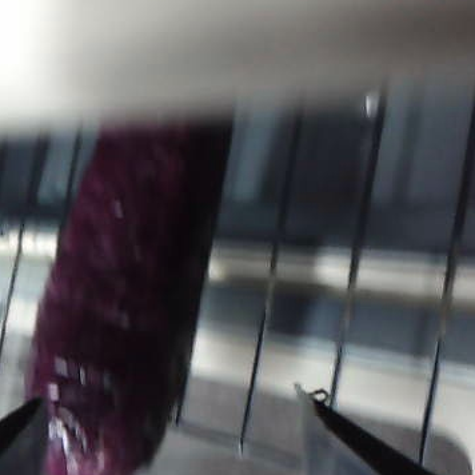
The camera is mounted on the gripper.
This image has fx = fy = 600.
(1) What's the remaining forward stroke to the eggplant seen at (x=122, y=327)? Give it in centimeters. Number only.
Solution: 2.7
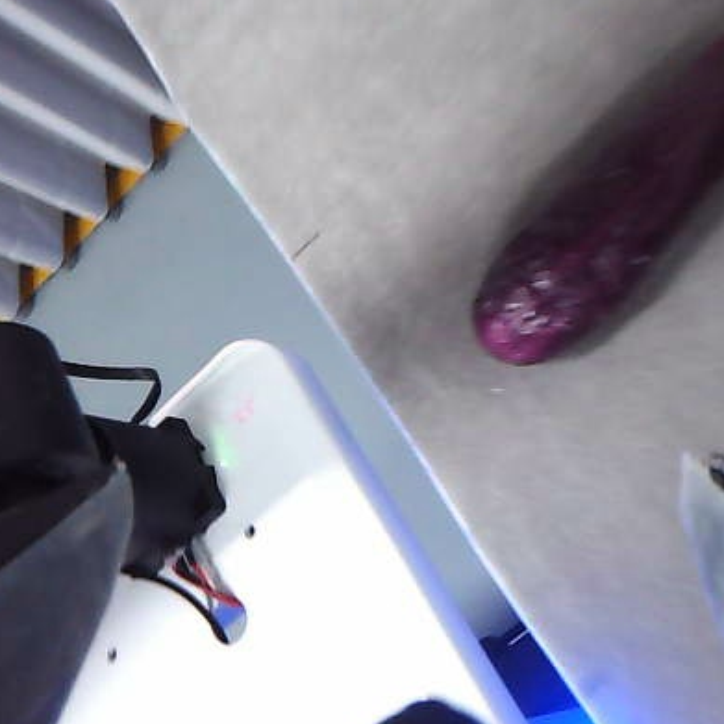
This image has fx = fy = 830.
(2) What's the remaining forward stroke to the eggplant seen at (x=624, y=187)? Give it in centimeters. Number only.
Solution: 17.2
